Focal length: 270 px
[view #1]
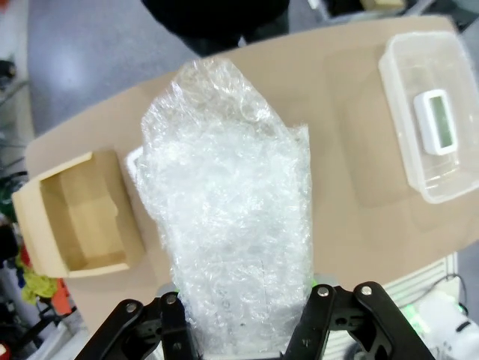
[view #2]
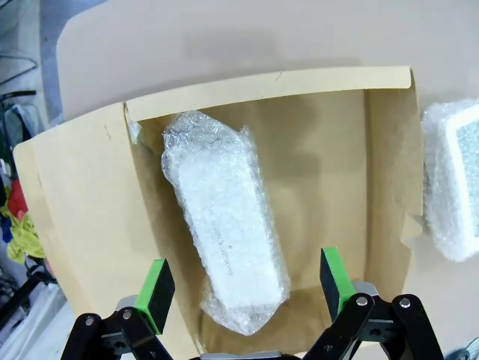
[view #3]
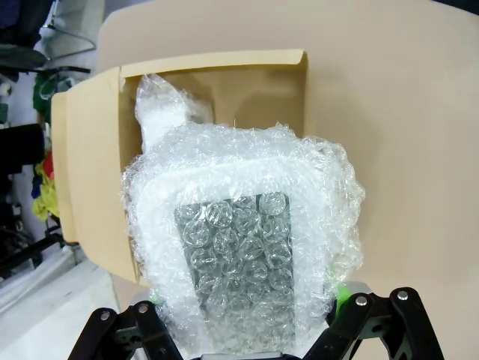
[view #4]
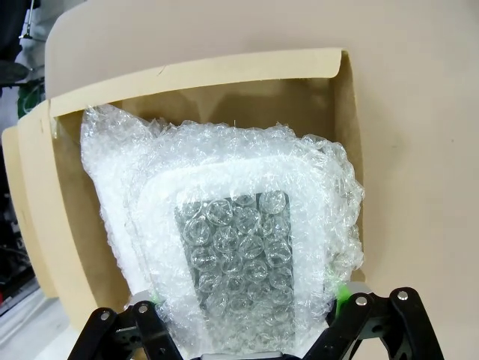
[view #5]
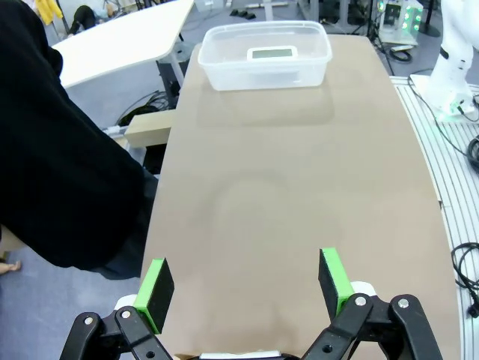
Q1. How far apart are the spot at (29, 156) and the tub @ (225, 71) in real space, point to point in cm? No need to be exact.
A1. 47

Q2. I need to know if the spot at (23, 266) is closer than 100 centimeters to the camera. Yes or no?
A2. No.

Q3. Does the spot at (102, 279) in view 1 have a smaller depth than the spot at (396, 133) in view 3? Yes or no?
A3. No.

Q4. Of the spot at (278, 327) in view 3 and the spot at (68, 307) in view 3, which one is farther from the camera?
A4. spot at (68, 307) in view 3

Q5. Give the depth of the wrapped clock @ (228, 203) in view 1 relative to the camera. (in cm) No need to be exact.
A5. 9

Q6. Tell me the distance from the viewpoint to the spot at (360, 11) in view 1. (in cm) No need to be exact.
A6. 122

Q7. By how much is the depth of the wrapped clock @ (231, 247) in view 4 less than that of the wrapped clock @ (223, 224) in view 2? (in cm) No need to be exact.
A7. 9

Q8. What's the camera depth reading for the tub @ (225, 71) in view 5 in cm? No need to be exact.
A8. 62

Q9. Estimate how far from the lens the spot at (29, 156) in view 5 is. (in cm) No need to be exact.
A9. 39

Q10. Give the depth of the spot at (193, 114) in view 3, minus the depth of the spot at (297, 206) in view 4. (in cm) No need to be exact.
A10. 18

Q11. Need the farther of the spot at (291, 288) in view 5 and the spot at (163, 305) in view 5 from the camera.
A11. spot at (291, 288) in view 5

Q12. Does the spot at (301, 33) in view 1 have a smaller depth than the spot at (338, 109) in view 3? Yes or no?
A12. No.

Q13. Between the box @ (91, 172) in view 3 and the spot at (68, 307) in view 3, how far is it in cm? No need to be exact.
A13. 130

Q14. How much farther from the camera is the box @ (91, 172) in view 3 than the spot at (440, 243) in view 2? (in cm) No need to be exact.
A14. 7

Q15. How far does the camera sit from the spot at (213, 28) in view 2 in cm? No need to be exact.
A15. 21

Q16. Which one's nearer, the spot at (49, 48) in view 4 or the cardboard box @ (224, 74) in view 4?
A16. cardboard box @ (224, 74) in view 4

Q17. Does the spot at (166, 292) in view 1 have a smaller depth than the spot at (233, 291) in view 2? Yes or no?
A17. Yes.

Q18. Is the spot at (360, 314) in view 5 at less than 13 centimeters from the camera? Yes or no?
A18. Yes.

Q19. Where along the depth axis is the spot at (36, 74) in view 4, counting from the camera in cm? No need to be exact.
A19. 127

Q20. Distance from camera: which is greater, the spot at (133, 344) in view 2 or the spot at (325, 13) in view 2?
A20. spot at (325, 13) in view 2

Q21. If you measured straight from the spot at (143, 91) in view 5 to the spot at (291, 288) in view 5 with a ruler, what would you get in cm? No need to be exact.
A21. 225

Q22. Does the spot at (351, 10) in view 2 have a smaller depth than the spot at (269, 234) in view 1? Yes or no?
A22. No.

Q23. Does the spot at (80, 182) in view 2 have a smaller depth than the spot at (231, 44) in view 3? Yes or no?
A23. Yes.

